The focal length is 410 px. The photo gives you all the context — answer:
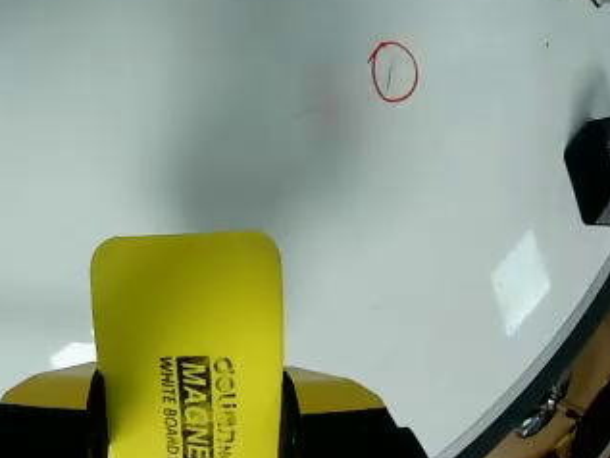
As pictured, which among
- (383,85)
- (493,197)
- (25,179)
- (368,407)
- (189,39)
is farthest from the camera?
(493,197)

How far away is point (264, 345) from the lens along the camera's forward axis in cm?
9.2

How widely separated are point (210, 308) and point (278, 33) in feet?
0.601

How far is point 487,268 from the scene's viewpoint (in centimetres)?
27.0

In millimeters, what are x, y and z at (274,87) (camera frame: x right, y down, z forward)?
(-15, -79, 218)

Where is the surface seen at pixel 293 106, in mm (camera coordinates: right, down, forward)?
(-5, -68, 222)

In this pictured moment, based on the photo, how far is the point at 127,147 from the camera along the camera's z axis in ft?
0.647

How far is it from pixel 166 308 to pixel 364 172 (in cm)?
17.1

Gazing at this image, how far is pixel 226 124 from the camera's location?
21.2 centimetres

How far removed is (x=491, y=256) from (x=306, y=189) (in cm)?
14.8

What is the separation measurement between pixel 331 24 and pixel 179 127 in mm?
114

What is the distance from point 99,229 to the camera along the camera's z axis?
195mm

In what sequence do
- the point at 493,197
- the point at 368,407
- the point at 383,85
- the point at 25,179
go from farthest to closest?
1. the point at 493,197
2. the point at 383,85
3. the point at 25,179
4. the point at 368,407

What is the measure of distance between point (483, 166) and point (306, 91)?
0.136 metres

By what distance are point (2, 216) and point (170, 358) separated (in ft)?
0.546

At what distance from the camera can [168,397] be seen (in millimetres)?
86

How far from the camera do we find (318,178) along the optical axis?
0.228 m

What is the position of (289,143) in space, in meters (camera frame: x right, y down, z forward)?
(-0.008, -0.047, 0.222)

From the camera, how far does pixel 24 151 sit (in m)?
0.180

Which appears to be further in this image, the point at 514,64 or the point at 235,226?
the point at 514,64

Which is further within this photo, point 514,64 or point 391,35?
point 514,64

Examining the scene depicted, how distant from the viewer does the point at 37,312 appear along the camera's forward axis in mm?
187
